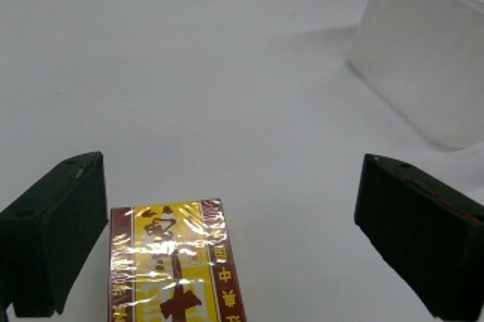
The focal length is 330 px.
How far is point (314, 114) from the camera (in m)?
0.26
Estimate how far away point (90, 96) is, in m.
0.26
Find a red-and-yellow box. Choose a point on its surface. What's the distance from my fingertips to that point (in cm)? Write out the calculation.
Where the fingertips would meet: at (228, 173), depth ≈ 11.4 cm
Red-and-yellow box: at (175, 288), depth ≈ 14.6 cm
Ahead = object depth − fingertip depth = 14.6 − 11.4 = 3.2 cm
Right of the fingertips ≈ -2.1 cm
Down from the fingertips ≈ 5.4 cm
Straight-line distance = √(ahead² + right² + down²) = √(3.2² + (-2.1)² + 5.4²) = 6.6 cm
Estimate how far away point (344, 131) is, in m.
0.25
